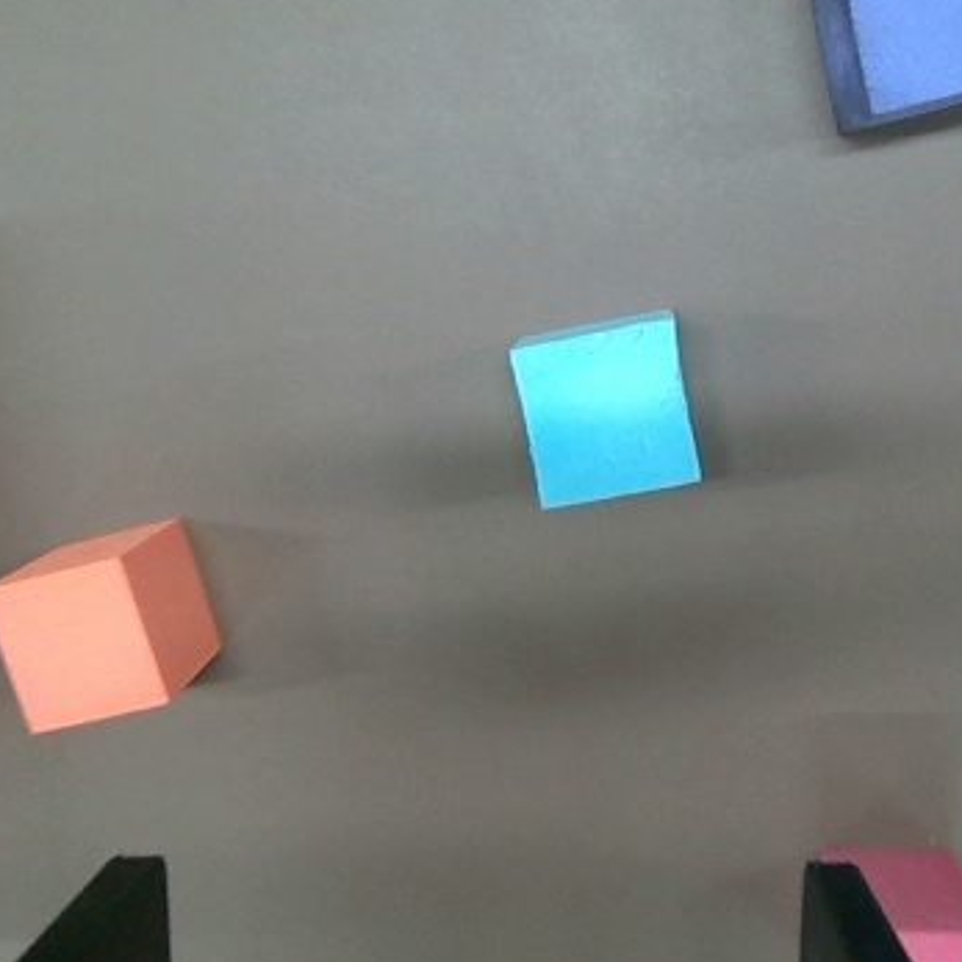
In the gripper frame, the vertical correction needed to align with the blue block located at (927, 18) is 0.196 meters up.
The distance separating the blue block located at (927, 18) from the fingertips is 0.310 meters.
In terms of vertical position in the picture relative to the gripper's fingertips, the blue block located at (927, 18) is further up.
